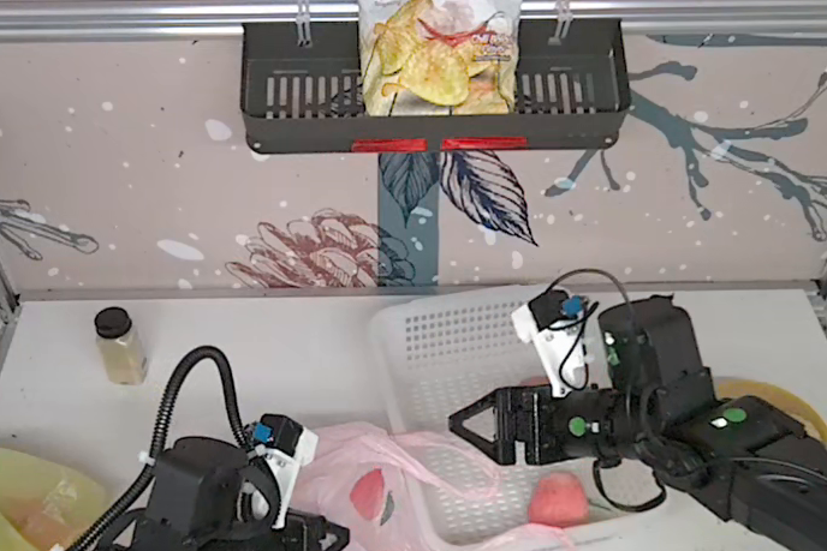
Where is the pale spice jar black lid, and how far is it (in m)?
(113, 323), 1.068 m
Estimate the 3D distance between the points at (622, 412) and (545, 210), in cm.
57.2
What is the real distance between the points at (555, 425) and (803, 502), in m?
0.220
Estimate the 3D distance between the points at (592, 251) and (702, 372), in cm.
62.0
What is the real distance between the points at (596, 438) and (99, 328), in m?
0.640
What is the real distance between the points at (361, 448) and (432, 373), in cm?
27.2
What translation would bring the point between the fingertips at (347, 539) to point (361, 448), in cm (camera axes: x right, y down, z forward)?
1.1, -7.8, 6.5
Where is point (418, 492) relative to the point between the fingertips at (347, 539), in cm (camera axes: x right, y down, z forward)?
7.0, -2.9, 9.8
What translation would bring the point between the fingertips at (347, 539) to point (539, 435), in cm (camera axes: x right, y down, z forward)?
16.0, -10.4, -8.8
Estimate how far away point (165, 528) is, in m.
0.625
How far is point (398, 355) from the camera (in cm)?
109.8
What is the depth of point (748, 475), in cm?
58.1
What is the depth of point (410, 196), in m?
1.184
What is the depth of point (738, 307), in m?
1.219
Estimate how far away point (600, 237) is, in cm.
122.9
